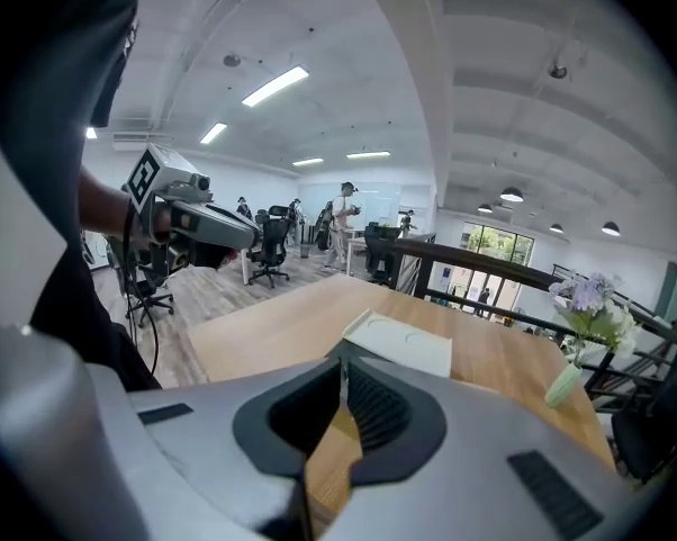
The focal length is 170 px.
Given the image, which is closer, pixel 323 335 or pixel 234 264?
pixel 323 335

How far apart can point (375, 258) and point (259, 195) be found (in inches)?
190.19

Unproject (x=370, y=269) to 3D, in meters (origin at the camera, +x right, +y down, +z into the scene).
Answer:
(0.474, -0.016, 2.477)

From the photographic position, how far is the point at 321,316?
0.568 meters

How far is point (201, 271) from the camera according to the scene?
9.049 feet

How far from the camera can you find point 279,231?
2.356 m

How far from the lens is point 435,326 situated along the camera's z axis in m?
0.552

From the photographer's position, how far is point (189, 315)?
5.165 feet

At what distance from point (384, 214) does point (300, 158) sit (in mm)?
3672

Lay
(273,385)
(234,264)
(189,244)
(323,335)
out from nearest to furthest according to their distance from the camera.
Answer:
(273,385) < (189,244) < (323,335) < (234,264)

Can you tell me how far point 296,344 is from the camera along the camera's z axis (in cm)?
42.6

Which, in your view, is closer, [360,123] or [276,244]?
[276,244]

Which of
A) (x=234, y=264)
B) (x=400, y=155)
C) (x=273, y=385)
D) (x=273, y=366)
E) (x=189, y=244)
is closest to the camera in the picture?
(x=273, y=385)

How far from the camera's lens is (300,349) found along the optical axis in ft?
1.352

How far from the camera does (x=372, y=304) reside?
0.688 m

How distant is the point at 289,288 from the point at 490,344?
8.191 feet

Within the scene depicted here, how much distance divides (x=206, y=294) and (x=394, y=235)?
267.9 centimetres

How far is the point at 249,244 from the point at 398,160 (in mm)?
5666

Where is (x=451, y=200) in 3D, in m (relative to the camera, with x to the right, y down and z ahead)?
(3.875, -2.421, 4.948)

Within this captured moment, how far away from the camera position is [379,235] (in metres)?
2.118

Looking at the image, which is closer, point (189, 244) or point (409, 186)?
point (189, 244)

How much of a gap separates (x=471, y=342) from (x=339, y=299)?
524 millimetres

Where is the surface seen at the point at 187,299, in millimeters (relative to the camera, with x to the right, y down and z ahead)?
(-2056, 390, 1856)
